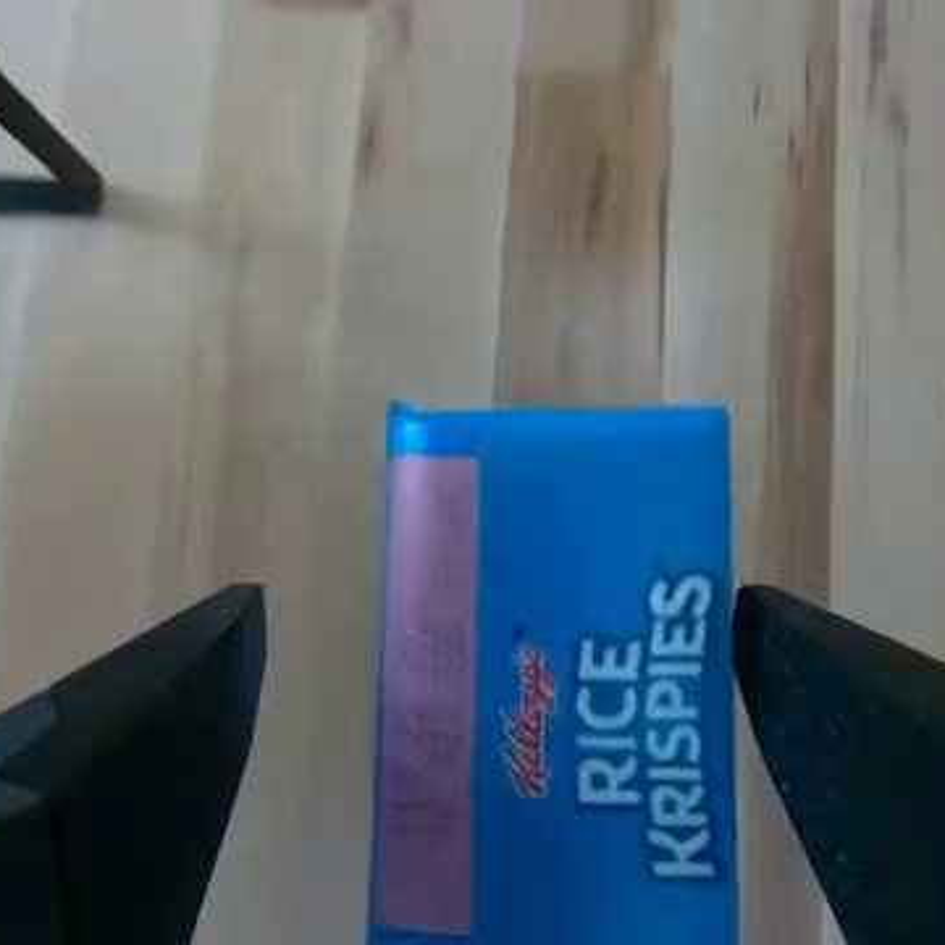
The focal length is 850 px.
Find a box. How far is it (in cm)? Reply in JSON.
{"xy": [552, 717], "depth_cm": 9.9}
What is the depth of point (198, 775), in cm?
8.3
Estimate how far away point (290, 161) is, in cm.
24.4
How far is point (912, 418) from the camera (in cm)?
21.9
